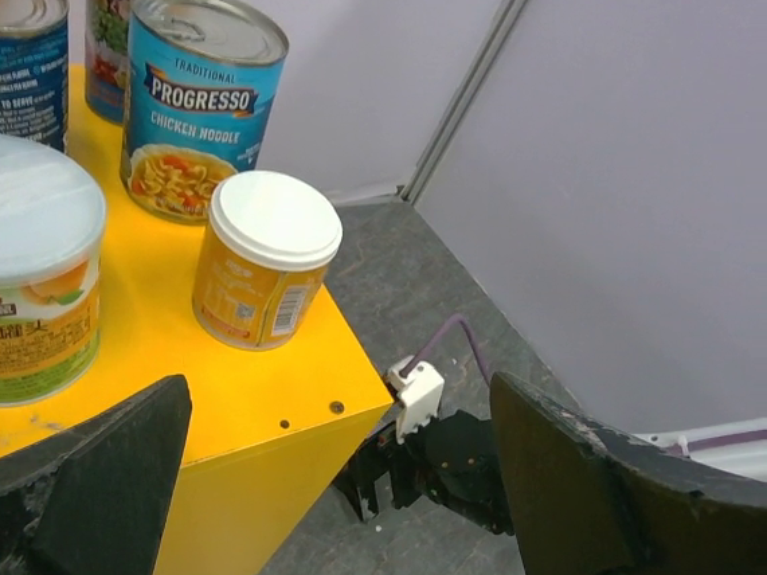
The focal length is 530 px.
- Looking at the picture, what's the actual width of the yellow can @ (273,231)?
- The yellow can @ (273,231) has a width of 6.2 centimetres.
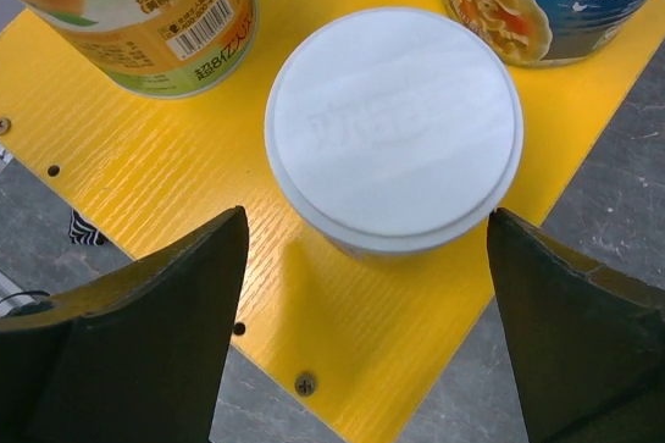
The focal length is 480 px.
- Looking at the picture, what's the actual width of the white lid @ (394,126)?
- The white lid @ (394,126) has a width of 6.4 centimetres.
